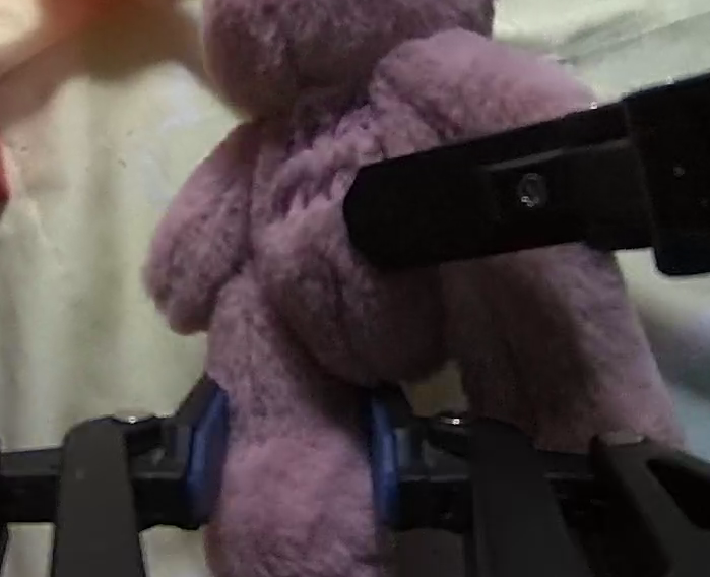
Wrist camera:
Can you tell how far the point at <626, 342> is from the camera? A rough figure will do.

12 cm or so.

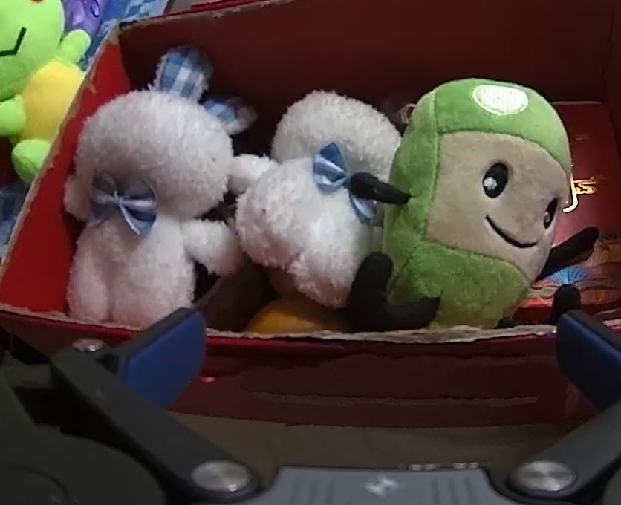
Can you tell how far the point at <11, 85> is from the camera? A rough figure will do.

40 cm or so.

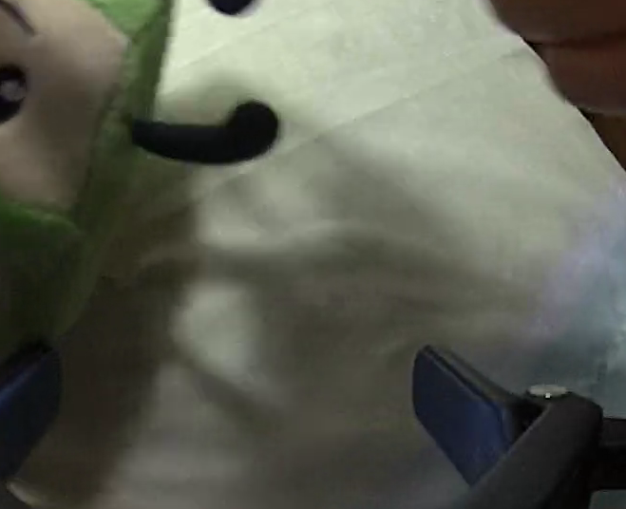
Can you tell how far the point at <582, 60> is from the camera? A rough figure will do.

11 cm or so.

